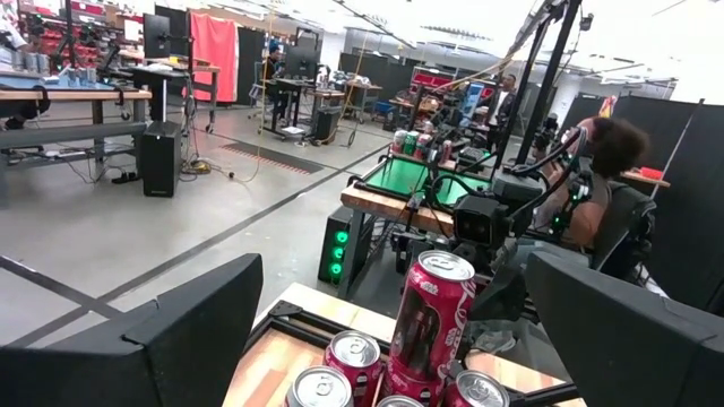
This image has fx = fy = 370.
**Question:** Measure the width of the red can @ x=438, y=294 from the image.
**Answer:** 0.06 meters.

**Question:** How long is the red can @ x=438, y=294 from one end to the other?
**Answer:** 0.13 meters.

**Question:** The red can @ x=438, y=294 is how far from the camera?
**Answer:** 0.33 meters.

